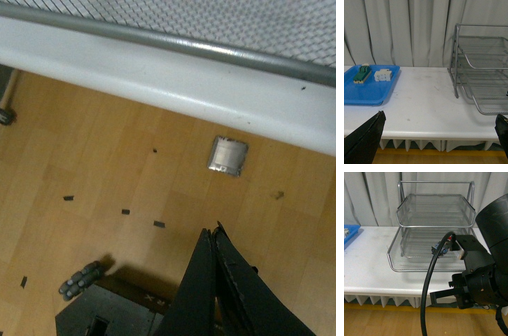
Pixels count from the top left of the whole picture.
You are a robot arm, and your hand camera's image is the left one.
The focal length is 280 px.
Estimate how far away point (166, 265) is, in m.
0.907
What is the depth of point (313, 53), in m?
0.178
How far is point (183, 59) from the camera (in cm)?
19.8
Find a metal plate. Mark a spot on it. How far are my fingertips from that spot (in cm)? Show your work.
Where the fingertips would meet: pixel (199, 233), depth ≈ 10.0 cm
Metal plate: pixel (227, 155), depth ≈ 93.1 cm
Forward = object depth - fingertip depth = 93.1 - 10.0 = 83.1 cm
Right of the fingertips ≈ 16.0 cm
Down from the fingertips ≈ -7.4 cm
Distance = √(forward² + right² + down²) = √(83.1² + 16.0² + (-7.4)²) = 84.9 cm
